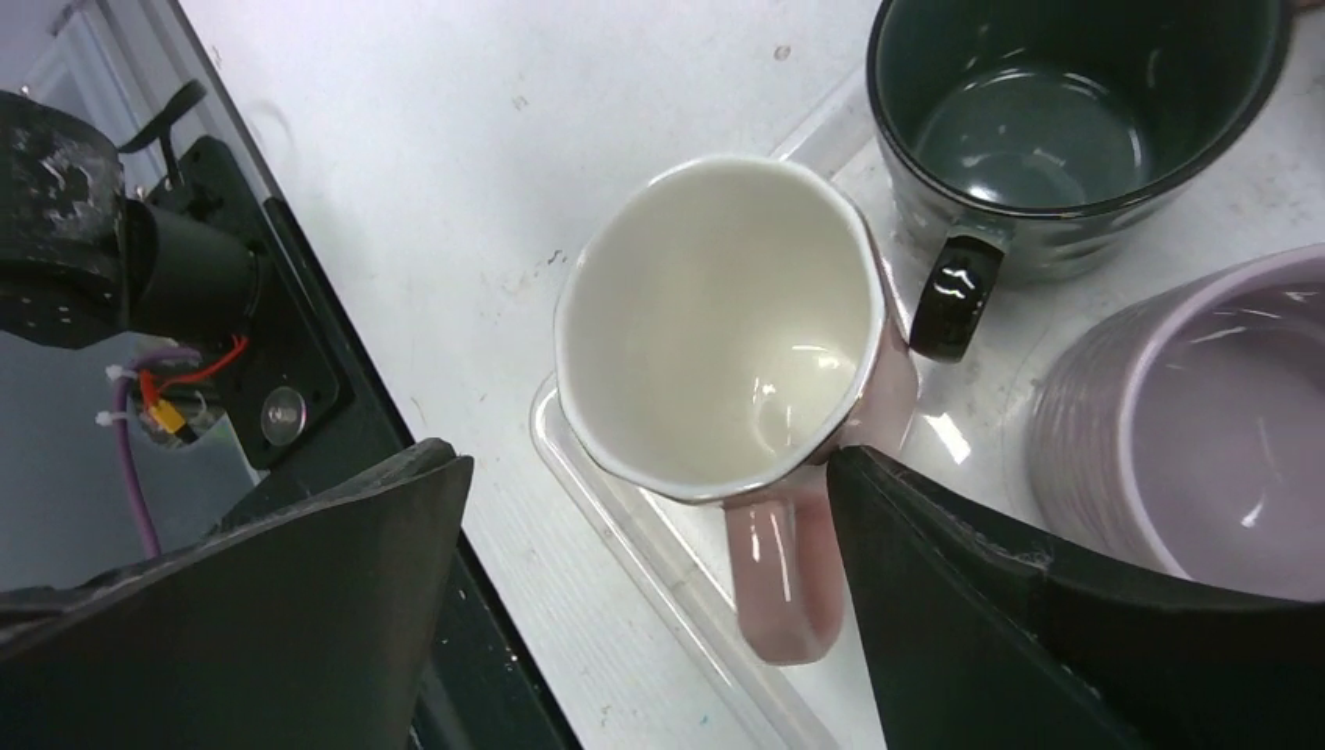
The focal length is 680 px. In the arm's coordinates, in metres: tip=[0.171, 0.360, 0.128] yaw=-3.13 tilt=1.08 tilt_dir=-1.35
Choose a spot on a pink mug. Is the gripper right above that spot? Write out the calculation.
Pink mug: at (711, 336)
Where the gripper would land: (653, 458)
Error right in the picture: about 0.002 m
Error up in the picture: about 0.036 m
Picture right, in the arm's axes = (cos(yaw), sin(yaw)) = (cos(-3.13), sin(-3.13)) = (-1.000, -0.012)
Picture up, in the arm's axes = (-sin(yaw), cos(yaw)) = (0.012, -1.000)
Move = error right * picture right + error up * picture up = 0.002 * (-1.000, -0.012) + 0.036 * (0.012, -1.000) = (-0.002, -0.036) m
New position = tip + move = (0.171, 0.360) + (-0.002, -0.036) = (0.169, 0.324) m
Length of the move = sqrt((-0.002)^2 + (-0.036)^2) = 0.036 m
Lined up (within 0.02 m)? 0.036 >= 0.02, so no
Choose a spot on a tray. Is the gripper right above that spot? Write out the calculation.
Tray: at (625, 524)
Where the gripper would land: (653, 458)
Error right in the picture: about -0.058 m
Error up in the picture: about -0.021 m
Picture right, in the arm's axes = (cos(yaw), sin(yaw)) = (cos(-3.13), sin(-3.13)) = (-1.000, -0.012)
Picture up, in the arm's axes = (-sin(yaw), cos(yaw)) = (0.012, -1.000)
Move = error right * picture right + error up * picture up = -0.058 * (-1.000, -0.012) + (-0.021) * (0.012, -1.000) = (0.058, 0.022) m
New position = tip + move = (0.171, 0.360) + (0.058, 0.022) = (0.229, 0.382) m
Length of the move = sqrt(0.058^2 + 0.022^2) = 0.062 m
Lined up (within 0.02 m)? 0.062 >= 0.02, so no
